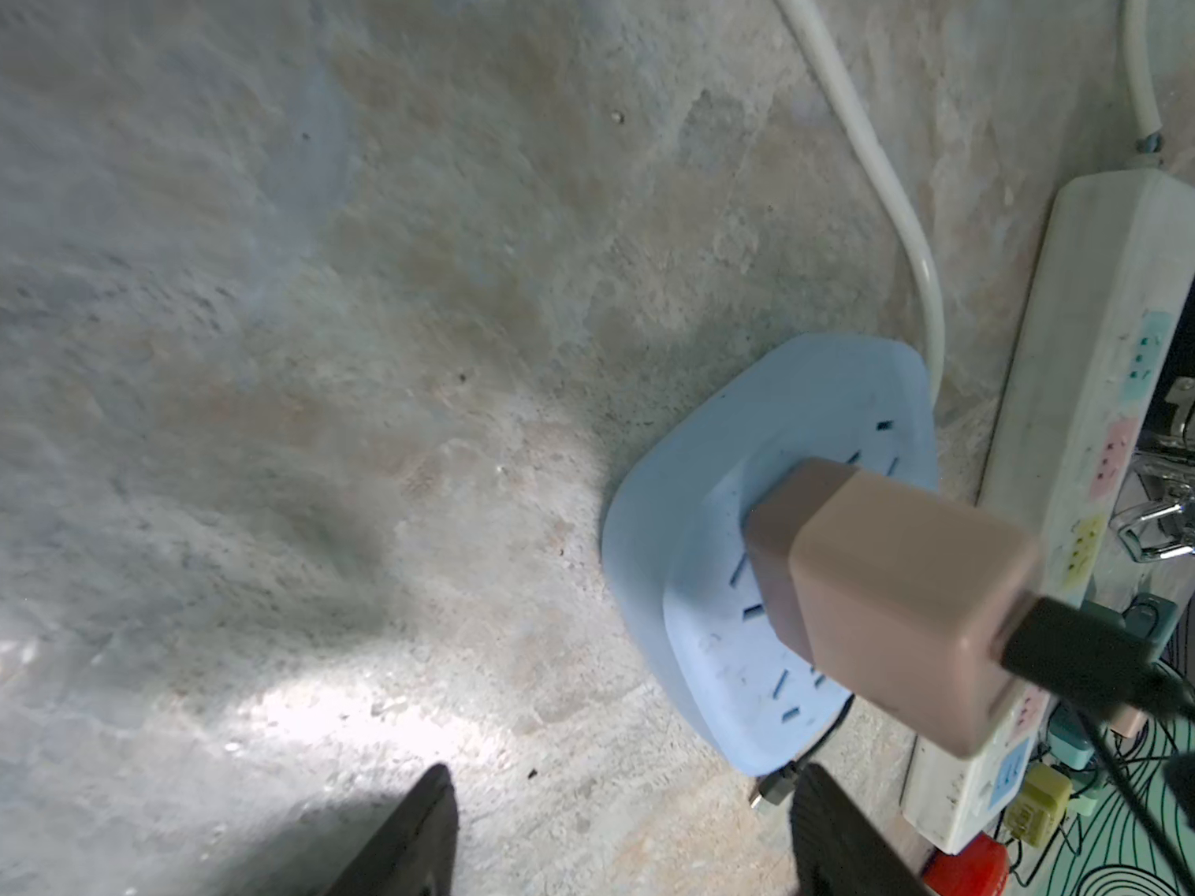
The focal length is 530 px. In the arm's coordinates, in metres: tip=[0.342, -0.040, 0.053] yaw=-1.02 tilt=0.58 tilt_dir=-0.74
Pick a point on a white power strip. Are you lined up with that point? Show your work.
White power strip: at (1130, 221)
Going straight down, the gripper lands at: (527, 653)
Error right in the image: about 0.221 m
Error up in the image: about 0.102 m
Image right, in the arm's axes = (cos(yaw), sin(yaw)) = (cos(-1.02), sin(-1.02)) = (0.523, -0.852)
Image up, in the arm's axes = (-sin(yaw), cos(yaw)) = (0.852, 0.523)
Move = error right * image right + error up * image up = 0.221 * (0.523, -0.852) + 0.102 * (0.852, 0.523) = (0.202, -0.135) m
Goal = tip + move = (0.342, -0.040) + (0.202, -0.135) = (0.544, -0.175) m
Length of the move = sqrt(0.202^2 + (-0.135)^2) = 0.243 m
Lined up (within 0.02 m)? 0.243 >= 0.02, so no
